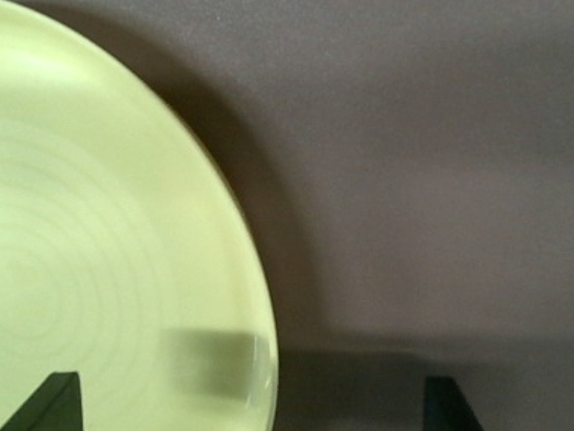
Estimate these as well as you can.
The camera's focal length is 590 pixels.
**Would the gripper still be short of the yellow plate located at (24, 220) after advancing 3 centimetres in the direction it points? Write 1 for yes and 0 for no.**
0

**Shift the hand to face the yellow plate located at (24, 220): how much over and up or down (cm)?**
For a straight-on approach to the yellow plate located at (24, 220), shift the end effector 7.0 centimetres left and 4.6 centimetres up.

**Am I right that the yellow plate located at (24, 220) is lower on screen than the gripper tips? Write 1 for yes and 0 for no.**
0.

